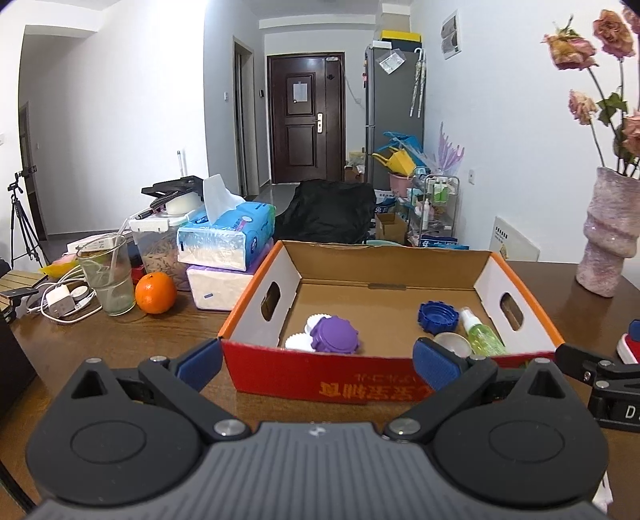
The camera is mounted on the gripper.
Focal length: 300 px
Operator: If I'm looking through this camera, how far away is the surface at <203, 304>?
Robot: I'd estimate 15.6 inches.
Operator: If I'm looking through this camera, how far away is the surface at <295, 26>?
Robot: I'd estimate 133.4 inches.
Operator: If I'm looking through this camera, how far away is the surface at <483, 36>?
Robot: I'd estimate 43.8 inches.
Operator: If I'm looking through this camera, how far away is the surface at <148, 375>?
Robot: I'd estimate 3.0 inches.
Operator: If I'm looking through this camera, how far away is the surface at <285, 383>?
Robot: I'd estimate 10.1 inches.
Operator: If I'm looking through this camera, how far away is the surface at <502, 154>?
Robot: I'd estimate 48.5 inches.
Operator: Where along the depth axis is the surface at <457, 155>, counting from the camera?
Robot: 71.4 inches or so.
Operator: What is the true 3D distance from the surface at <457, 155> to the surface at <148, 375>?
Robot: Looks like 85.2 inches.
